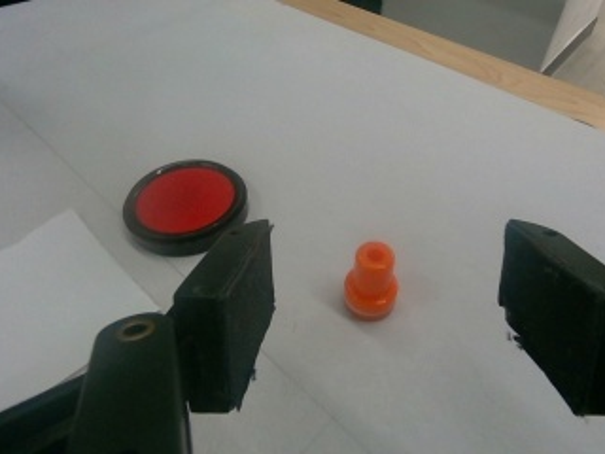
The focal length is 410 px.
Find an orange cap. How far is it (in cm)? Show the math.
Pixel: (373, 286)
Endpoints: (346, 280), (396, 280)
Size in pixels = 396 - 346 = 50 px
Actual size ≈ 2.4 cm
Distance = focal length × actual size / size in pixels = 410 × 2.4 / 50 = 19.7 cm
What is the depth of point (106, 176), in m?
0.266
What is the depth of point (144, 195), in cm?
23.8
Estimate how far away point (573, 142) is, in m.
0.311
